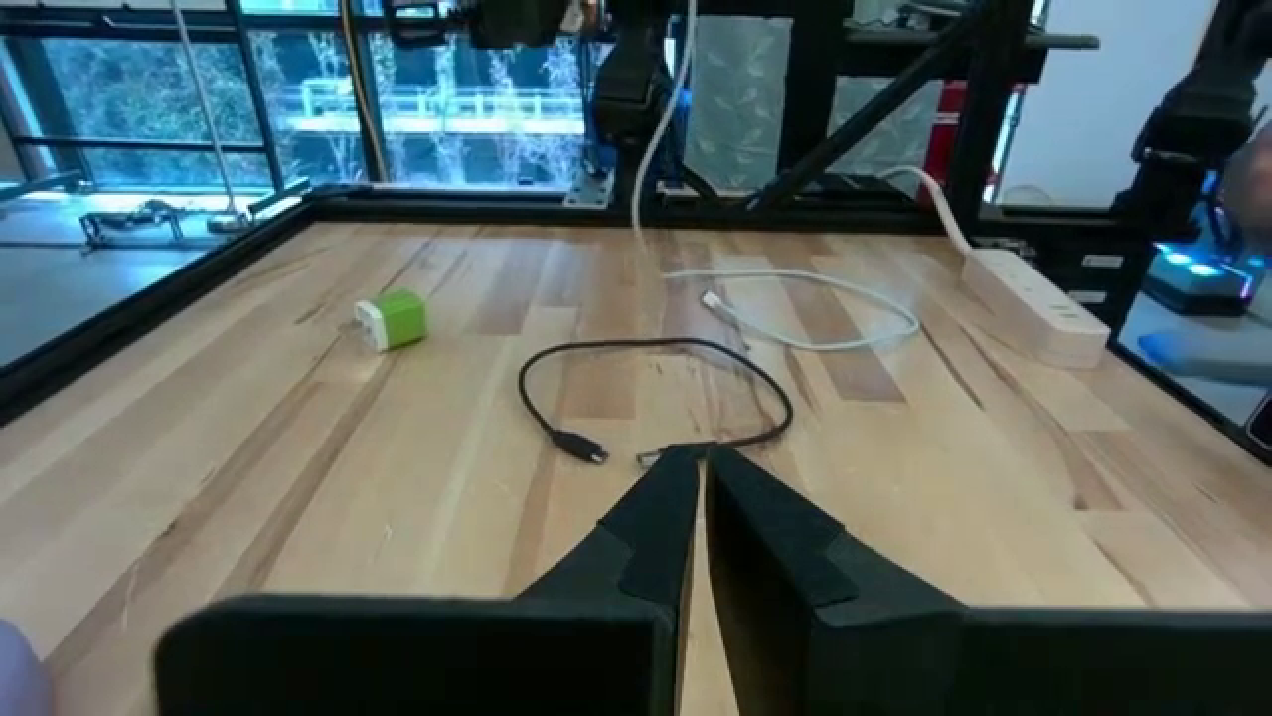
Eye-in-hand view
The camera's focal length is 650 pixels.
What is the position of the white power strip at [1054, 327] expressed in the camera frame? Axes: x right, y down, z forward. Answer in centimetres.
[30.6, -2.8, 47.2]
